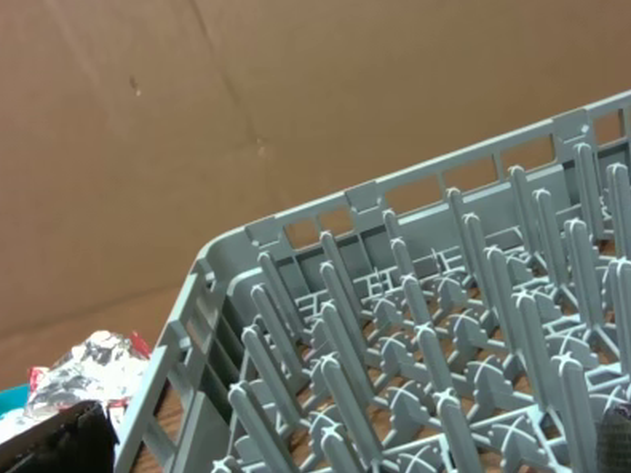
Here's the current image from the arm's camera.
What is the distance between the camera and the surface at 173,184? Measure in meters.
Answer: 0.633 m
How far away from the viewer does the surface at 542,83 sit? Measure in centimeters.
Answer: 53.9 cm
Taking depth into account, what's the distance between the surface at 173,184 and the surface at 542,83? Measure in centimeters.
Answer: 43.5 cm
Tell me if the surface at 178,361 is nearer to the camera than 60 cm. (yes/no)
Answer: yes
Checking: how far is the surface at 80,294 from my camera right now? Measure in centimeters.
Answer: 71.7 cm
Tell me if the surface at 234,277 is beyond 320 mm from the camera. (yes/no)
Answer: yes
